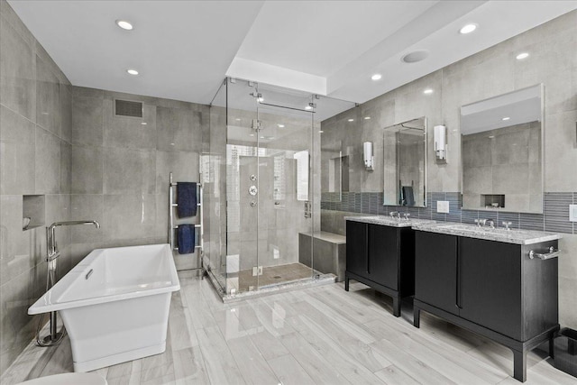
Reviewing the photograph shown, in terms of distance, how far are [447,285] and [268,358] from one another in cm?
156

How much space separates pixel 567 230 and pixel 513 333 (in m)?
0.87

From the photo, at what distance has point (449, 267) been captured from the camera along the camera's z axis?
2332mm

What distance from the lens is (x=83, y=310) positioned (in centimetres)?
189

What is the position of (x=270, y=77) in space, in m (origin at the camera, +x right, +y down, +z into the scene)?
(-0.22, -1.39, 3.41)

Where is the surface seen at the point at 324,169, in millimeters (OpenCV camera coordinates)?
(516, -340, 4090)

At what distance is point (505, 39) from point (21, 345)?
4.52 m

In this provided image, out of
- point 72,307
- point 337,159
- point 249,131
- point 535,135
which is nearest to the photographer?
point 72,307

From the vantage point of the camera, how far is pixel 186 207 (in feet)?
12.7

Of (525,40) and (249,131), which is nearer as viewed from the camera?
(525,40)

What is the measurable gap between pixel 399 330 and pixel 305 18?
2.89 meters

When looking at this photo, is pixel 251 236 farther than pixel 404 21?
Yes

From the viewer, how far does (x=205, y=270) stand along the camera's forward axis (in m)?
4.02

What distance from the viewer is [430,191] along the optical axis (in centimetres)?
309

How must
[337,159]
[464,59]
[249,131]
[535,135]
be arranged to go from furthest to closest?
[337,159], [249,131], [464,59], [535,135]

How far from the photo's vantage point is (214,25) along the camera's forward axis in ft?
7.13

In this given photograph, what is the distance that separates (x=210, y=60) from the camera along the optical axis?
108 inches

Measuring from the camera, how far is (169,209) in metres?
3.90

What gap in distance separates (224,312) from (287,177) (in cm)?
175

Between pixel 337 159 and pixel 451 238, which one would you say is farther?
pixel 337 159

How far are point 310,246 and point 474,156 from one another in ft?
7.23

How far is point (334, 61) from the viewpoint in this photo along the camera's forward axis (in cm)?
329

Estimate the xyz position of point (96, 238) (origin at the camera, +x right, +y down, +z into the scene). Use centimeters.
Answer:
(-240, 58, 354)
